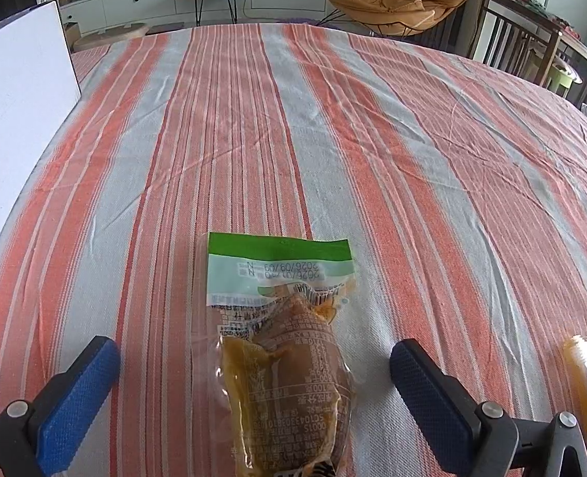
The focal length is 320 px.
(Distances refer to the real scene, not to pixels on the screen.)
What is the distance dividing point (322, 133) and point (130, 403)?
7.11 inches

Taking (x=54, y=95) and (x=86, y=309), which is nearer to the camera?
(x=86, y=309)

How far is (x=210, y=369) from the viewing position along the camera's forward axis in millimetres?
103

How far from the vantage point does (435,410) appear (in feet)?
0.254

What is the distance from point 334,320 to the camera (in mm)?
120

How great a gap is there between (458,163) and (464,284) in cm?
10.0

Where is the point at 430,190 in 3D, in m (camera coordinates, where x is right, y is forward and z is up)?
(0.081, 0.173, 0.028)

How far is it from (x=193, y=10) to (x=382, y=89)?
2434 millimetres

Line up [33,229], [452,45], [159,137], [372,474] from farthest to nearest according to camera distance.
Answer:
[452,45], [159,137], [33,229], [372,474]

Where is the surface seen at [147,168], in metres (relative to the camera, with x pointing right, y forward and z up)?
(-0.081, 0.164, 0.040)

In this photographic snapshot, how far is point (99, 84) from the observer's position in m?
0.236

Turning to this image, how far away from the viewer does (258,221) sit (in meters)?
0.146

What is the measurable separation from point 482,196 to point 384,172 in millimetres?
70

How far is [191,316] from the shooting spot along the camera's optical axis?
115mm

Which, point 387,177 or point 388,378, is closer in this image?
point 388,378

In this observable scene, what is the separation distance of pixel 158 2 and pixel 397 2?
170.9 centimetres

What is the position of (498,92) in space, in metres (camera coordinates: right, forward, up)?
(0.272, 0.321, 0.188)

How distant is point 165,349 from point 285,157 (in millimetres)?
120

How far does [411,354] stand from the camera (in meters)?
0.098

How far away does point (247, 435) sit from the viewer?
0.074 meters

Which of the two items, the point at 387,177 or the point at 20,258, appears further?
the point at 387,177

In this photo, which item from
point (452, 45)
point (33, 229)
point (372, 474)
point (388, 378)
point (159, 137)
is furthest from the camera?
point (452, 45)

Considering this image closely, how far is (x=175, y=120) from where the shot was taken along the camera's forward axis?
0.640 ft
